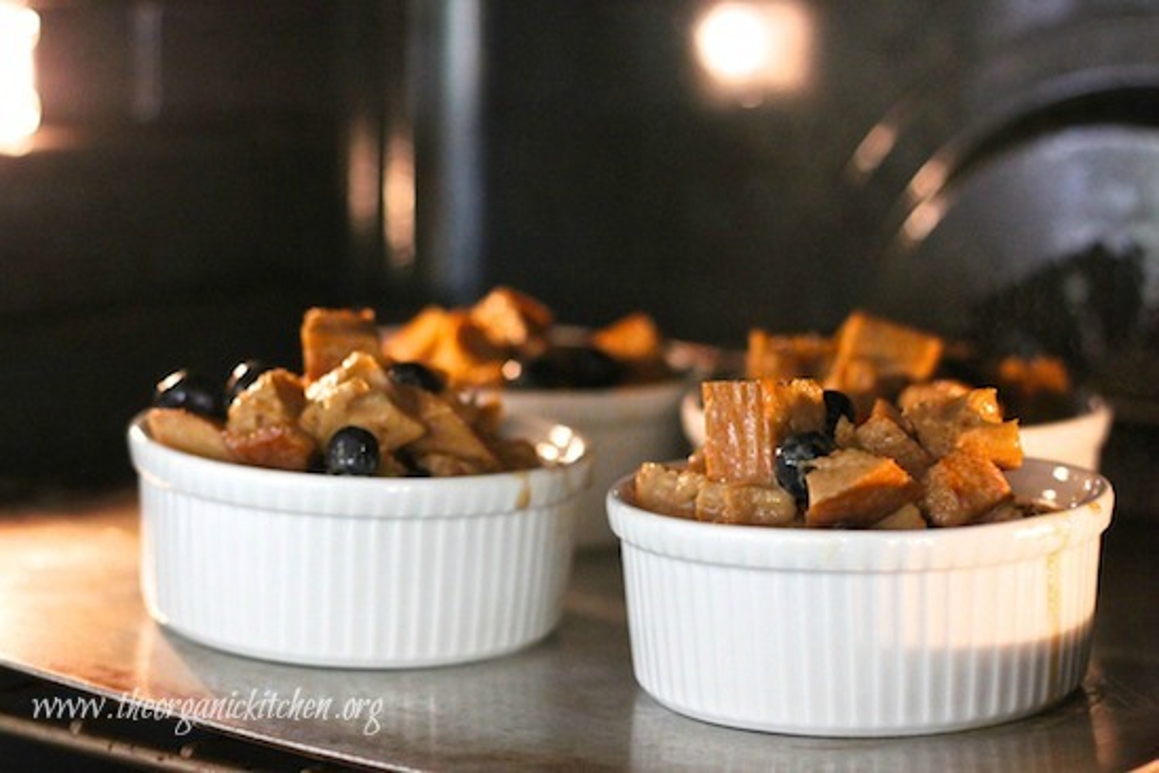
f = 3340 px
Width of the toasted bread cube at [357, 406] please. I need it in centimeters.
Answer:
2.2 centimetres
The white ramekin at [866, 617] length? I need it in centimeters.
Answer:
9.7 centimetres
Guess how far the golden brown bread crust at [336, 338] is from the lens. I need it in centimeters.
Answer:
78.9 centimetres
